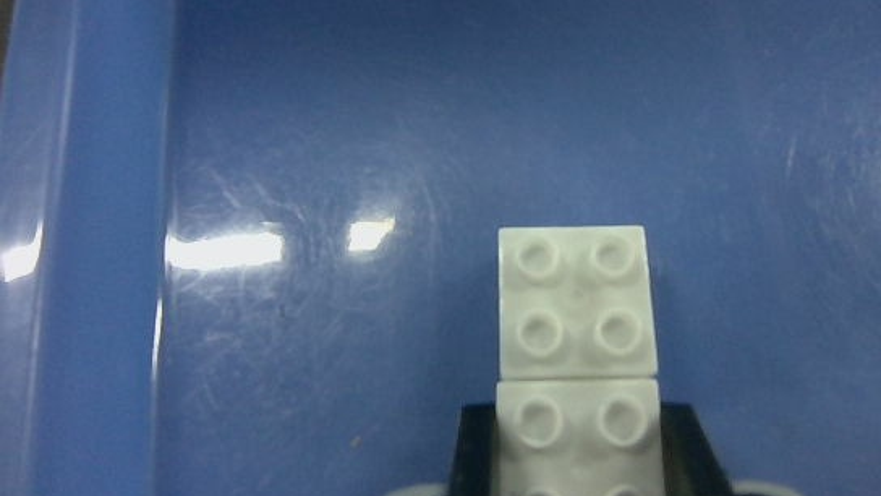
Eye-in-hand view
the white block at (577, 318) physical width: 31mm
